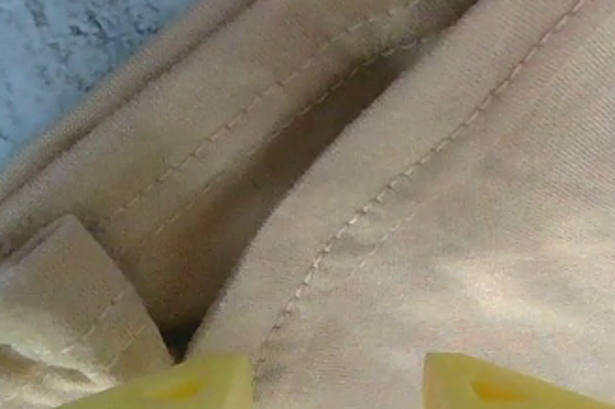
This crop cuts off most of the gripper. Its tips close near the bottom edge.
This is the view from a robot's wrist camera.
The shirt seen at column 561, row 154 closer than 0.08 m to the fingertips? (Y/N) Y
